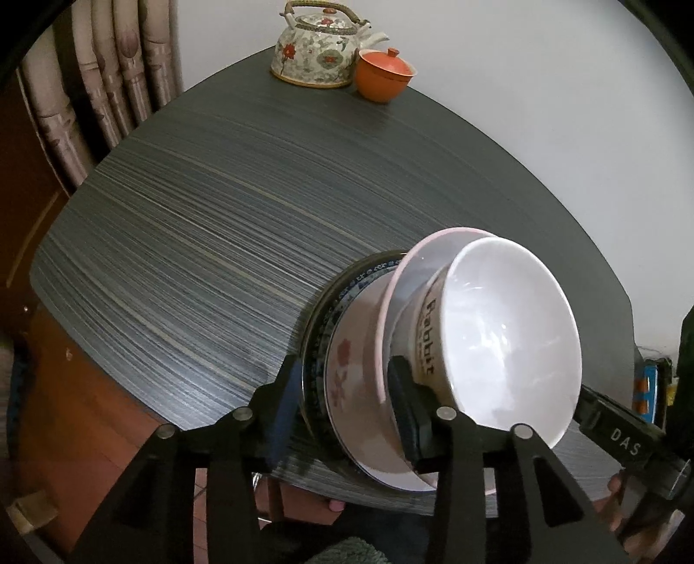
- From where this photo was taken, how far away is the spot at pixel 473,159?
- Roughly 34.2 centimetres.
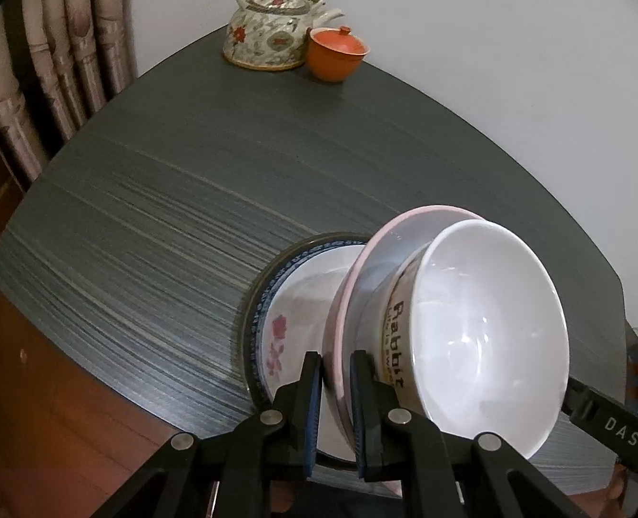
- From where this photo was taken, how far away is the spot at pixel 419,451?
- Roughly 5.6 centimetres.
